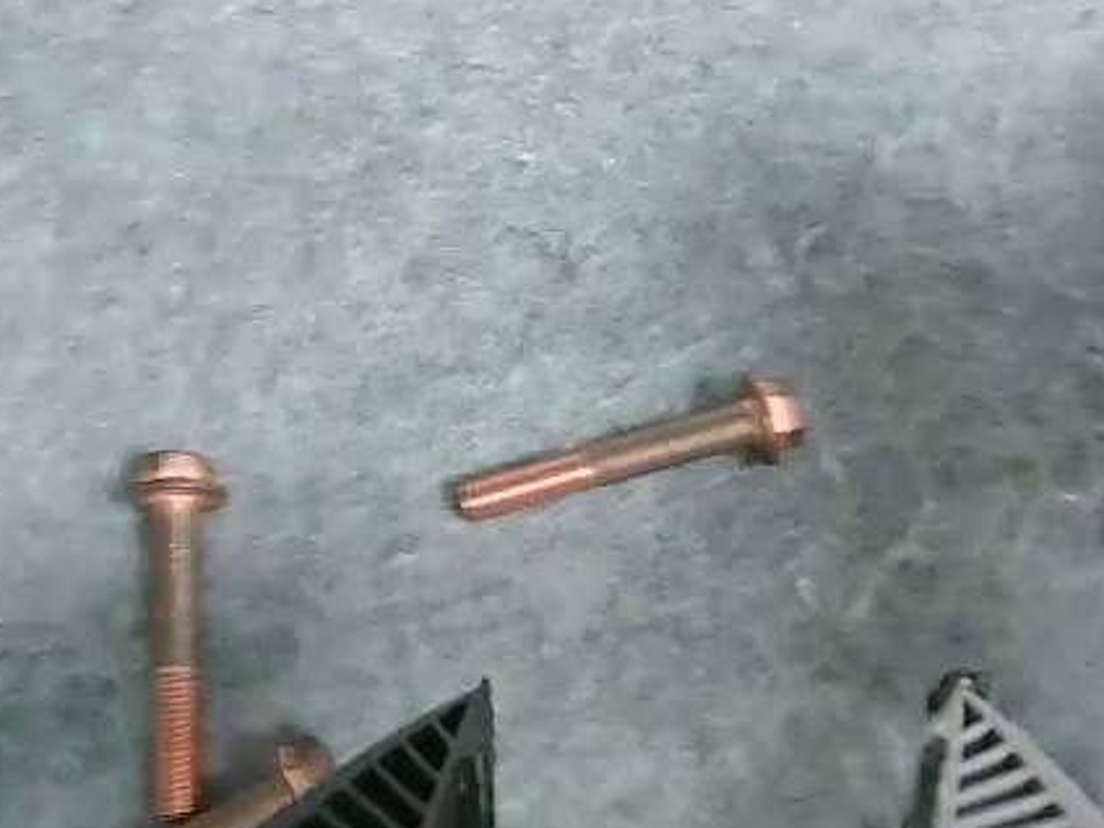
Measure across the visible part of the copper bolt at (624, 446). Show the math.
Physical size ~ 7.7 cm
Edges: (445, 482), (800, 412)
Size in pixels = sqrt((800 - 445)**2 + (482 - 412)**2) = 362 px
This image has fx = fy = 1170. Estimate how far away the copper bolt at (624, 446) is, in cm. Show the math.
Distance from the camera = focal length * physical size / size in pixels = 1170 * 7.7 / 362 = 24.9 cm
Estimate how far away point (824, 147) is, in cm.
28.2
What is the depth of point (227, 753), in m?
0.238
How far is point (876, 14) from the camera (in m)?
0.294
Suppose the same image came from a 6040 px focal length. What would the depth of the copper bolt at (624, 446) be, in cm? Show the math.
Distance from the camera = focal length * physical size / size in pixels = 6040 * 7.7 / 362 = 128.5 cm
